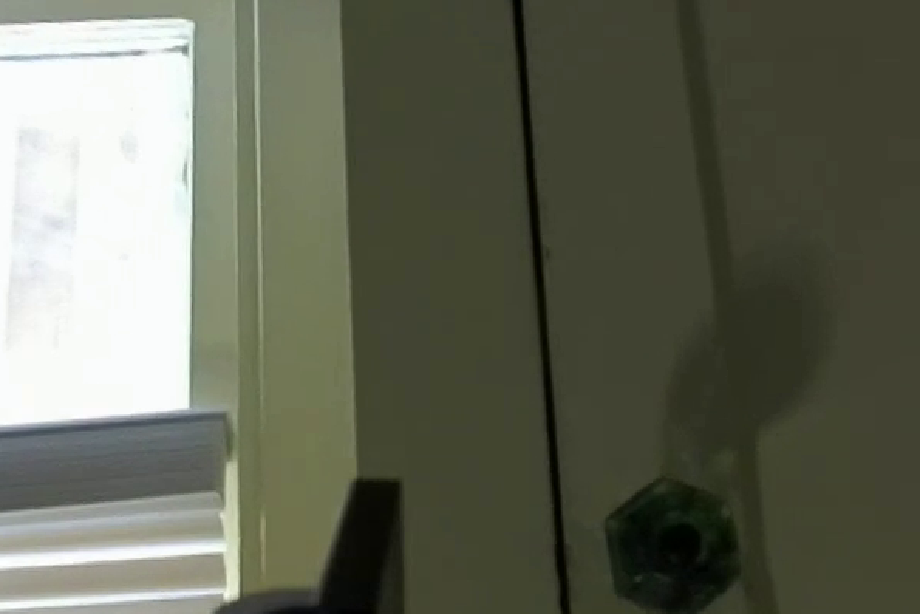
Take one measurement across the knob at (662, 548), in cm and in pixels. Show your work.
Actual span ≈ 2.7 cm
Opposite edges: (607, 552), (739, 544)
Apparent span = √((739 − 607)² + (552 − 544)²) = 132 px
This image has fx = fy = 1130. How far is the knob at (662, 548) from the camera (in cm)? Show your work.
Depth = focal length × actual span / apparent span = 1130 × 2.7 / 132 = 23.1 cm
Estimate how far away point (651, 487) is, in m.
0.241
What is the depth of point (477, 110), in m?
0.291
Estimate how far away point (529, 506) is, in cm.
26.4
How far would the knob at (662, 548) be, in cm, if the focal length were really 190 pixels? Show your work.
Depth = focal length × actual span / apparent span = 190 × 2.7 / 132 = 3.9 cm
